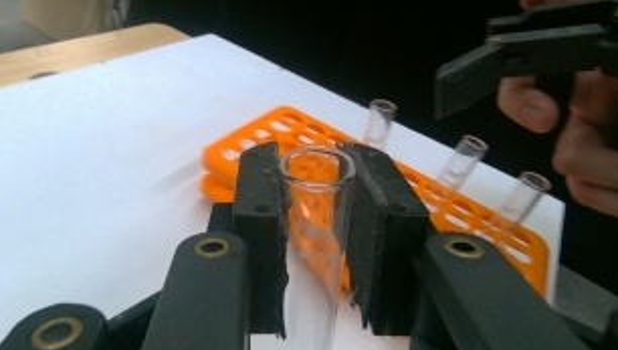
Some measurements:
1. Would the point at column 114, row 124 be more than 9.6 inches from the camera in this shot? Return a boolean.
true
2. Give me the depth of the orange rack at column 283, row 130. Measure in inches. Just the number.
14.8
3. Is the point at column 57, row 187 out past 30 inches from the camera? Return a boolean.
false
